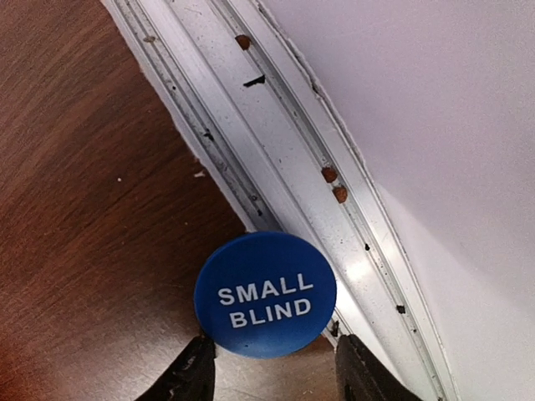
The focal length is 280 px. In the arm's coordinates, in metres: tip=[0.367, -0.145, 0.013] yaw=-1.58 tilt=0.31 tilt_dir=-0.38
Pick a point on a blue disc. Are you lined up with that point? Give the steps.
Blue disc: at (266, 286)
Where the gripper would land: (275, 350)
Offset right in the picture ≈ -0.003 m
Offset up in the picture ≈ 0.028 m
Picture right, in the arm's axes = (cos(yaw), sin(yaw)) = (cos(-1.58), sin(-1.58)) = (-0.009, -1.000)
Picture up, in the arm's axes = (-sin(yaw), cos(yaw)) = (1.000, -0.009)
Move = offset right × picture right + offset up × picture up = -0.003 × (-0.009, -1.000) + 0.028 × (1.000, -0.009) = (0.028, 0.003) m
Goal = tip + move = (0.367, -0.145) + (0.028, 0.003) = (0.395, -0.142) m
Length of the move = √(0.028² + 0.003²) = 0.028 m
Lined up (within 0.02 m)? 0.028 ≥ 0.02, so no
